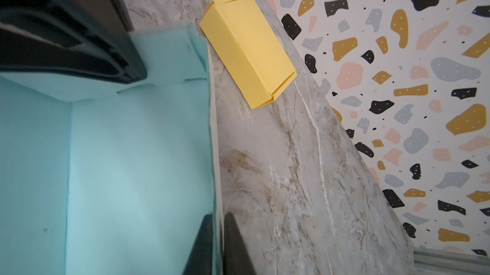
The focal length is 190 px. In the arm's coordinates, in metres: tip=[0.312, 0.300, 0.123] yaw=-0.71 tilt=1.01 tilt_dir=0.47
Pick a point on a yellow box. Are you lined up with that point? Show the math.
Yellow box: at (236, 29)
Going straight down, the gripper lands at: (157, 216)
Error right in the picture: about 0.068 m
Error up in the picture: about 0.221 m
Picture right, in the arm's axes = (cos(yaw), sin(yaw)) = (cos(-0.71), sin(-0.71)) = (0.758, -0.652)
Picture up, in the arm's axes = (-sin(yaw), cos(yaw)) = (0.652, 0.758)
Move = error right * picture right + error up * picture up = 0.068 * (0.758, -0.652) + 0.221 * (0.652, 0.758) = (0.196, 0.123) m
Goal = tip + move = (0.312, 0.300) + (0.196, 0.123) = (0.508, 0.423) m
Length of the move = sqrt(0.196^2 + 0.123^2) = 0.231 m
Lined up (within 0.02 m)? 0.231 >= 0.02, so no
